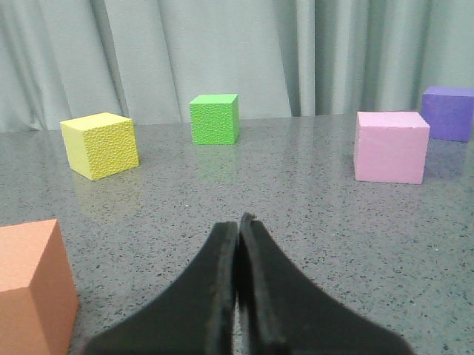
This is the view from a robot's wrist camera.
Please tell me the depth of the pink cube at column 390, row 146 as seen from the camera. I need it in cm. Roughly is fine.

36 centimetres

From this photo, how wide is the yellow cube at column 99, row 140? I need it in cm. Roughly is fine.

8 centimetres

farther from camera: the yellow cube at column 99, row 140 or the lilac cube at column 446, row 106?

the lilac cube

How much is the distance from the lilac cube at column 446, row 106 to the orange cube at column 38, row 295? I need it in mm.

489 millimetres

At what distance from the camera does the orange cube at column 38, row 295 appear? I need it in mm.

165 millimetres

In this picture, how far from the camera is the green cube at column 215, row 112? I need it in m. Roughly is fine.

0.50 metres

